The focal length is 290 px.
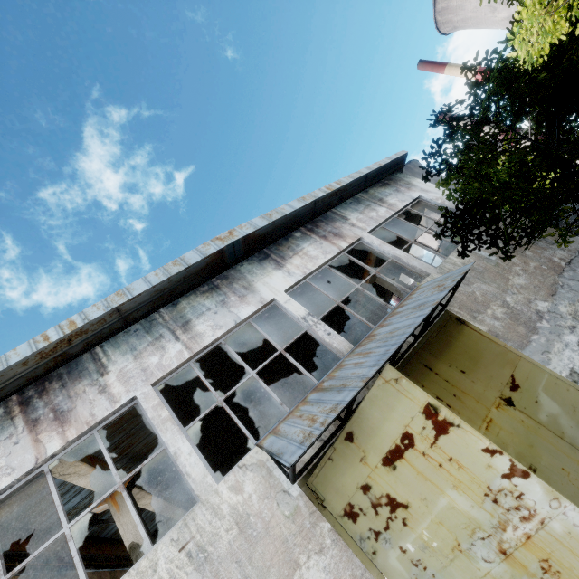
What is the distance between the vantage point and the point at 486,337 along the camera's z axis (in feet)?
23.9

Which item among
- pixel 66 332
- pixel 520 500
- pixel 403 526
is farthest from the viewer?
pixel 66 332

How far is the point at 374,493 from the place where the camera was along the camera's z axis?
14.6 feet

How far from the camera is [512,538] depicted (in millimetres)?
3449

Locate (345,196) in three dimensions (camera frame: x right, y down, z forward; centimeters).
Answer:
(227, -378, 1181)

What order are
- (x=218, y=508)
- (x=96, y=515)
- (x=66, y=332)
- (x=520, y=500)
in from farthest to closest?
(x=96, y=515) → (x=66, y=332) → (x=218, y=508) → (x=520, y=500)

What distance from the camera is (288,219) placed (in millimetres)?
10125

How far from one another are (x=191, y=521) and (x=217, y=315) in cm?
440

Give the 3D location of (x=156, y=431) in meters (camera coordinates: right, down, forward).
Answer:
(-2.77, 2.94, 6.00)

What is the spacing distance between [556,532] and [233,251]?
336 inches

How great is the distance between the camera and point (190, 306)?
8.09 metres

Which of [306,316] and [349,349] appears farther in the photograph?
[306,316]

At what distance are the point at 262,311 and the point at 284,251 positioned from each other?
2537 millimetres

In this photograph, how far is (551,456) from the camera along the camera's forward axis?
5.47m

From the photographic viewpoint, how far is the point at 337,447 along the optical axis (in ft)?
15.8

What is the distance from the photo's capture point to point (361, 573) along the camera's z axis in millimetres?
4438

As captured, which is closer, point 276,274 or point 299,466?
point 299,466

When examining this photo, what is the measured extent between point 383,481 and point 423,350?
3553 mm

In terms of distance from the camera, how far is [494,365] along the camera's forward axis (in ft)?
22.1

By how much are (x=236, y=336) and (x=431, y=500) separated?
8934 millimetres

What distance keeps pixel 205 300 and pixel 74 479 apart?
506 centimetres

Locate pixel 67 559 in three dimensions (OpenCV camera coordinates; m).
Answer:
(-7.25, 8.82, 9.45)

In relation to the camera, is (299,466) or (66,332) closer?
(299,466)
